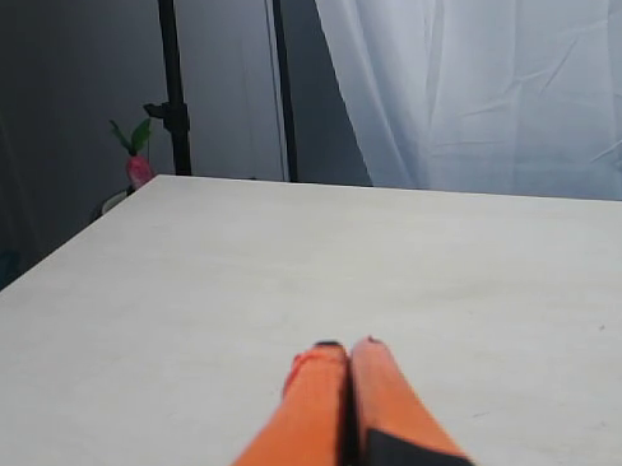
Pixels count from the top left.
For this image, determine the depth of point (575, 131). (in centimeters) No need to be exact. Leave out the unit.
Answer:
71
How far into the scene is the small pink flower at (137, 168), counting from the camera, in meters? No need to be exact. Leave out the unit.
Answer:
0.96
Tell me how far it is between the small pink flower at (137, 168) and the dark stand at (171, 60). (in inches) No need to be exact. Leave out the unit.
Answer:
10
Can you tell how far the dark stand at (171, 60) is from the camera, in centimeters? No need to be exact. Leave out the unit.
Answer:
76
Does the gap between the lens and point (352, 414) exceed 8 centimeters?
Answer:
yes
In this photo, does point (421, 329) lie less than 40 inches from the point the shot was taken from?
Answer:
yes
